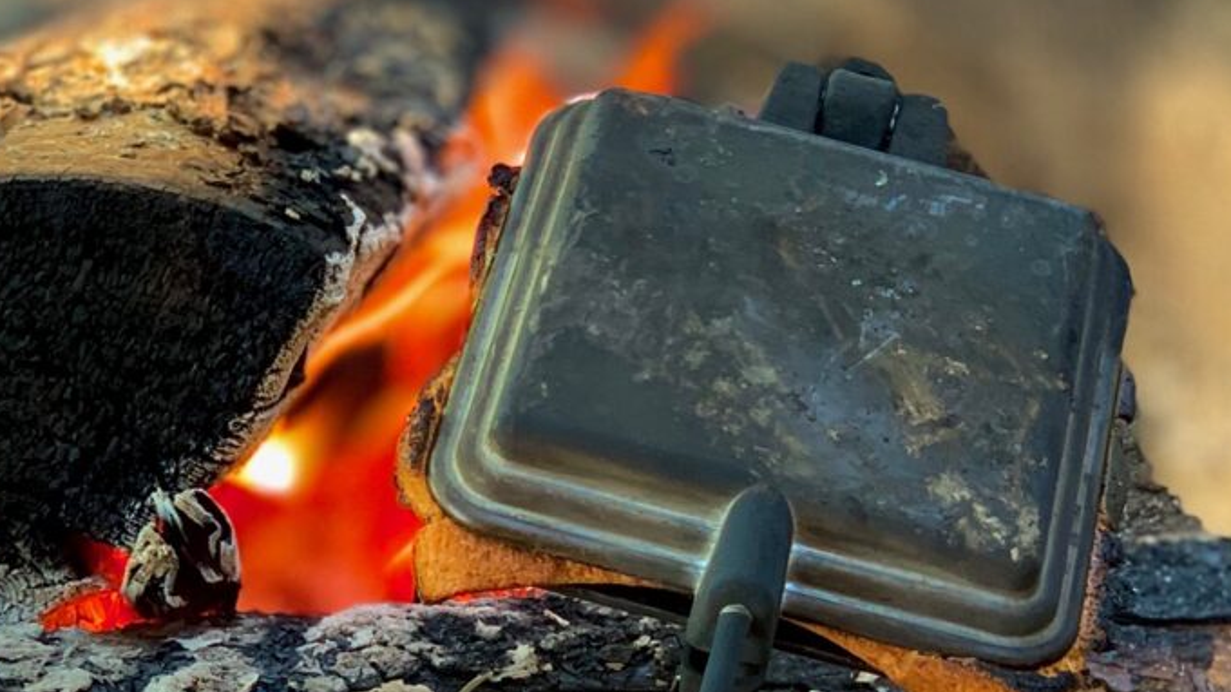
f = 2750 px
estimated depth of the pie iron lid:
450 millimeters.
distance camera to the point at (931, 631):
443 millimeters.
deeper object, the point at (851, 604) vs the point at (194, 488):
The point at (194, 488).
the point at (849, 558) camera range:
443 millimeters.
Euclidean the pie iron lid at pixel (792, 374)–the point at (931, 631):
48 millimeters.
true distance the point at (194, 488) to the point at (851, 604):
161 millimeters.
